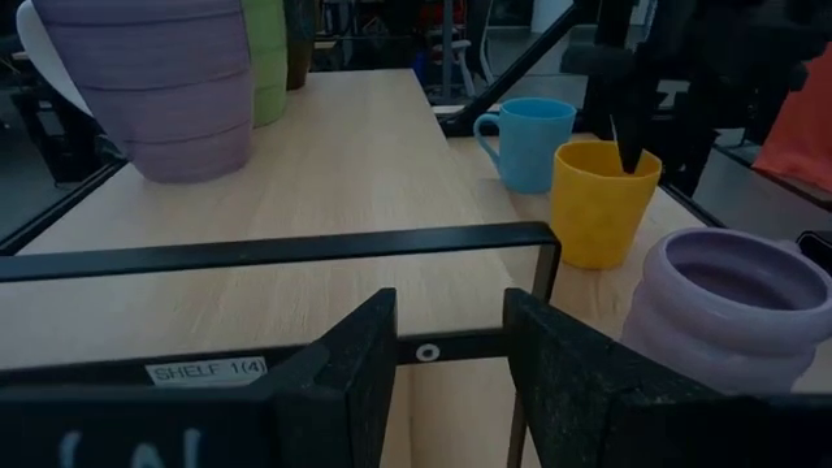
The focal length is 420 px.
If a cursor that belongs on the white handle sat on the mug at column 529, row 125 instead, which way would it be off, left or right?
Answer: Right
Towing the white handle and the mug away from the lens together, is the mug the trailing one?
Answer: No
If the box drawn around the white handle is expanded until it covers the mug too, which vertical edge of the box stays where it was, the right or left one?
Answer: Left
